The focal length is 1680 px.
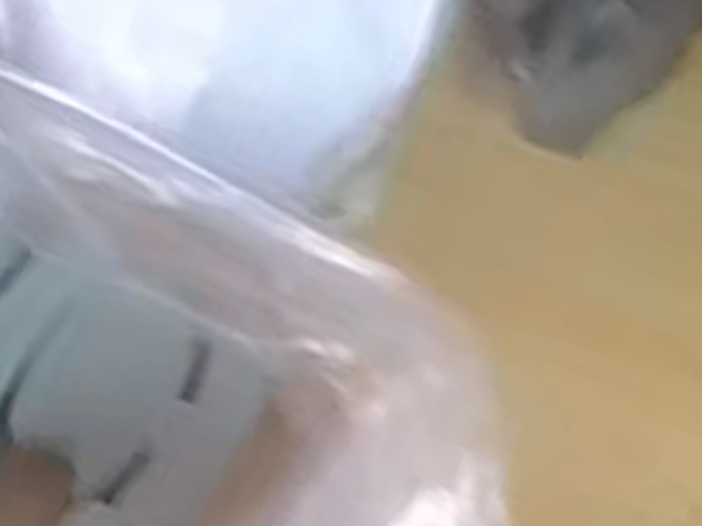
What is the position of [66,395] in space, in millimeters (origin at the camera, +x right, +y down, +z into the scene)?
(-106, 49, 621)

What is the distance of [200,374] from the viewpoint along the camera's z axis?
0.63 metres

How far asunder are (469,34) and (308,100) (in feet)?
0.25

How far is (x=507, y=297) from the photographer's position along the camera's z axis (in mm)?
677

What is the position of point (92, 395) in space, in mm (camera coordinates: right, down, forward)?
(-96, 49, 620)

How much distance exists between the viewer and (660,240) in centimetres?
69.7

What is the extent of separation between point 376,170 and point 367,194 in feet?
0.04

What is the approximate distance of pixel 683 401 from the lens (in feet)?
2.18

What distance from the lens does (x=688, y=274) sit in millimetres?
690

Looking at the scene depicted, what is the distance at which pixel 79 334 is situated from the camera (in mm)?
646

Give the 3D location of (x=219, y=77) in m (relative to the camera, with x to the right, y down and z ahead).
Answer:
(-0.056, -0.079, 0.716)

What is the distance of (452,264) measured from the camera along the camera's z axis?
0.68m

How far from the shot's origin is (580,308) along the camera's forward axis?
2.224 feet

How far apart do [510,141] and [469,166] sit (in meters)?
0.02

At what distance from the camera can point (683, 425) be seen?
0.66 metres
